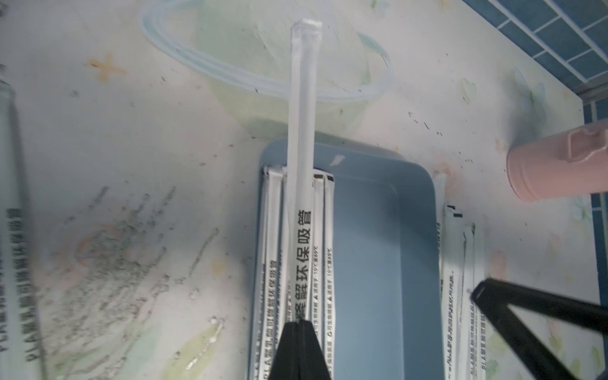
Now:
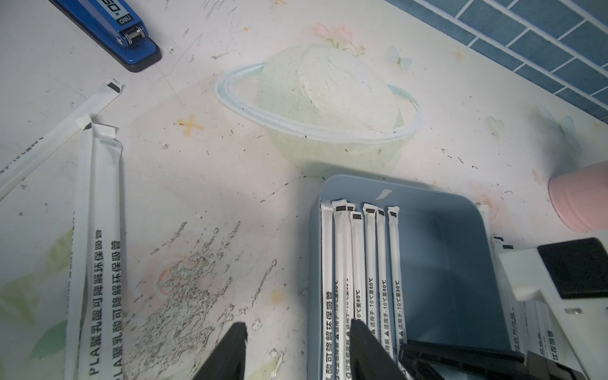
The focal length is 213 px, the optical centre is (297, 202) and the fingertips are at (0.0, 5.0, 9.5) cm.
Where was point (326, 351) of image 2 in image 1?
[267, 317]
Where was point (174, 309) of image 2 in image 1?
[98, 281]
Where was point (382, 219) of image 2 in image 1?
[331, 186]
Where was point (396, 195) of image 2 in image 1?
[351, 161]
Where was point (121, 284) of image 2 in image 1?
[28, 257]
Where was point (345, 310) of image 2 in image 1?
[288, 278]
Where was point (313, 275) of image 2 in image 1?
[259, 243]
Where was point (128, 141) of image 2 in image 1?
[20, 84]
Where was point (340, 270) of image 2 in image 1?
[285, 239]
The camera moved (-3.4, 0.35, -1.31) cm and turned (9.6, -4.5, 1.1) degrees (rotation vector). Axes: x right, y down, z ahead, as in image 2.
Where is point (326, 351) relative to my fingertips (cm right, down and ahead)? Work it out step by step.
In image 1: (267, 317)
Lens distortion: small
Without the rotation = (267, 317) rotated by (-9.6, 4.5, -1.1) degrees = (284, 367)
Parallax in x = 284 - 326 = -42 px
Pixels from centre = 284 - 297 = -13 px
Depth = (focal length · move right - pixels from centre · move ahead) / parallax = (213 · (-3.4) - (-13) · (-1.31)) / (-42) = (-724.2 - 17.03) / (-42) = -741.23 / (-42) = 17.6 cm
Right of the camera ≈ 2.4 cm
Down from the camera ≈ 11.5 cm
Offset = (right, down, depth) - fingertips = (2.4, 11.5, 17.6) - (0.0, 5.0, 9.5) = (2.4, 6.5, 8.1) cm
Would closing now pinch that exact spot? no
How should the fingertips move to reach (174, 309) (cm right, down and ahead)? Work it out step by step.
In image 1: (98, 281)
Lens distortion: small
Without the rotation = (98, 281) rotated by (-9.6, 4.5, -1.1) degrees = (115, 321)
Parallax in x = 115 - 174 = -59 px
Pixels from centre = 115 - 297 = -182 px
Depth = (focal length · move right - pixels from centre · move ahead) / parallax = (213 · (-3.4) - (-182) · (-1.31)) / (-59) = (-724.2 - 238.42) / (-59) = -962.62 / (-59) = 16.3 cm
Right of the camera ≈ -9.4 cm
Down from the camera ≈ 7.6 cm
Offset = (right, down, depth) - fingertips = (-9.4, 7.6, 16.3) - (0.0, 5.0, 9.5) = (-9.4, 2.6, 6.8) cm
Would closing now pinch that exact spot? no
